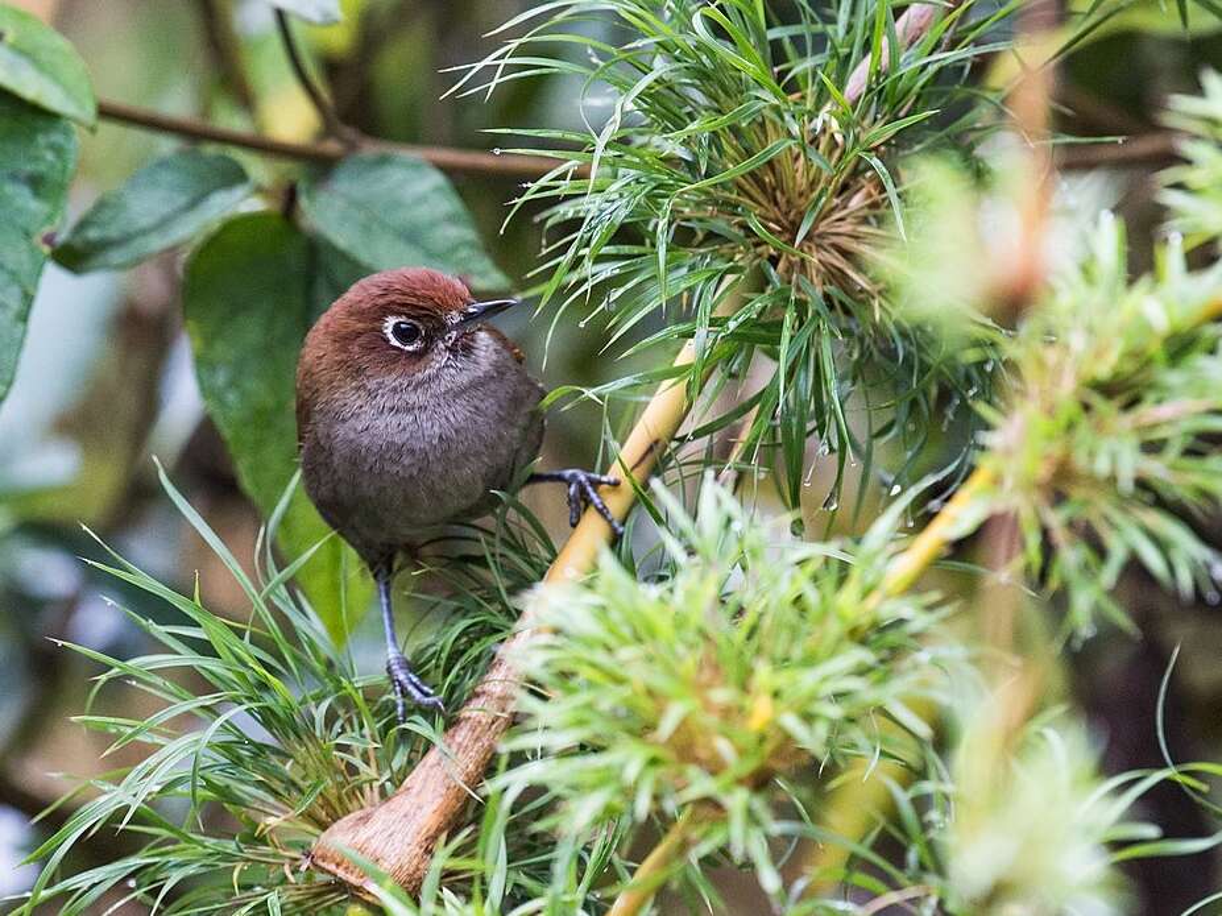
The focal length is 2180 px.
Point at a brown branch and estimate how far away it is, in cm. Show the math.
Location: (327, 146)
Edges: (98, 111), (560, 162)
Size in pixels = √((560 - 98)² + (162 - 111)²) = 465 px
Real size ≈ 12.5 cm
Depth = focal length × real size / size in pixels = 2180 × 12.5 / 465 = 58.6 cm
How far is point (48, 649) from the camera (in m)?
0.66
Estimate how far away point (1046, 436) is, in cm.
31.6
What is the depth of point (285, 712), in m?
0.41
